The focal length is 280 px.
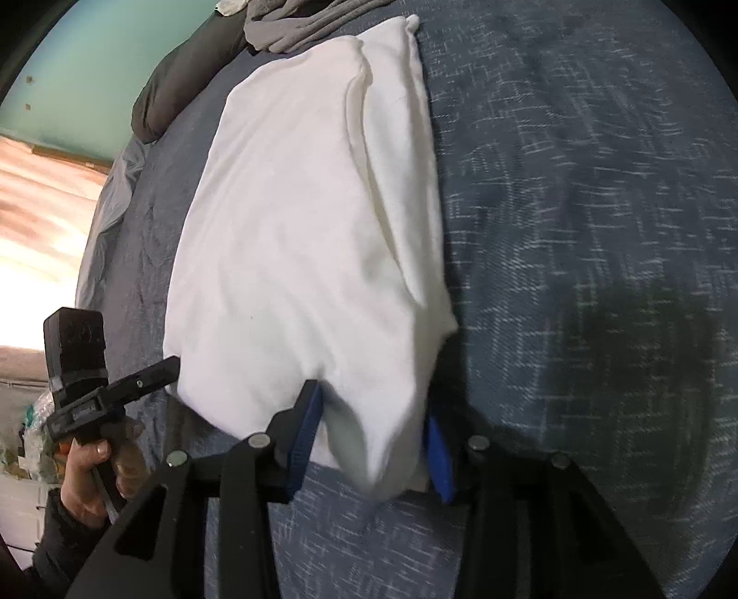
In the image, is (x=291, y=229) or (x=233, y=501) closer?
(x=233, y=501)

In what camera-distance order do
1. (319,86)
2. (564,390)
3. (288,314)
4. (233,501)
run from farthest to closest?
(319,86) → (288,314) → (564,390) → (233,501)

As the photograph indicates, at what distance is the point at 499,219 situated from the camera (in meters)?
0.10

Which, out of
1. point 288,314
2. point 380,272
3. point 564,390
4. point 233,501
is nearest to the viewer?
point 233,501

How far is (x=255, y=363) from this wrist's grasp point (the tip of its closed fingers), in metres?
0.06

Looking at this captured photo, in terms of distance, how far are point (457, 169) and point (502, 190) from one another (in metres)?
0.02

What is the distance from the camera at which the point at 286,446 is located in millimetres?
69

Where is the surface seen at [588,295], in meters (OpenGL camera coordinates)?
(0.074, 0.007, -0.074)

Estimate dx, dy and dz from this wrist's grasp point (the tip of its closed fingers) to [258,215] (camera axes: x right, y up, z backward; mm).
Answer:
(-66, 95, -21)

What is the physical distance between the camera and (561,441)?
0.07 meters

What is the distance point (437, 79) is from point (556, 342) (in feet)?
0.52

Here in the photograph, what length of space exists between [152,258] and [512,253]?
500 mm

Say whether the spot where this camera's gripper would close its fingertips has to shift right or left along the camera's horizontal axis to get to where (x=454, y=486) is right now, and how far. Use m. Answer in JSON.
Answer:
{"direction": "right", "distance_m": 0.019}

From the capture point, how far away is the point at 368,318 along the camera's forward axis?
3.87 inches

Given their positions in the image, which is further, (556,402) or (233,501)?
(556,402)

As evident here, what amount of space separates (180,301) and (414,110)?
21.2 cm

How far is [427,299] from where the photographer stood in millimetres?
95

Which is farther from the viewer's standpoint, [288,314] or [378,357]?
[288,314]

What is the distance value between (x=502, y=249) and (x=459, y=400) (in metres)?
0.06

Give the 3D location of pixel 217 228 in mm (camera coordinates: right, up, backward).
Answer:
(-110, 63, -179)

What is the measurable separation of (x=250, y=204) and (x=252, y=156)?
0.164 ft

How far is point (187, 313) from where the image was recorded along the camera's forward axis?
0.18 m

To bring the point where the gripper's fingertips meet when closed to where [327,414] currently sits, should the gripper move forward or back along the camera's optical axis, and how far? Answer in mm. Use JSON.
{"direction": "back", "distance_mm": 26}

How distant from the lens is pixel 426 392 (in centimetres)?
8.8

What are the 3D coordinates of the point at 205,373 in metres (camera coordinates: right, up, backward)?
(-0.104, -0.037, -0.156)

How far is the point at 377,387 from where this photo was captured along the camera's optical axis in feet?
0.30

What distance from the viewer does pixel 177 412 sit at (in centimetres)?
22.3
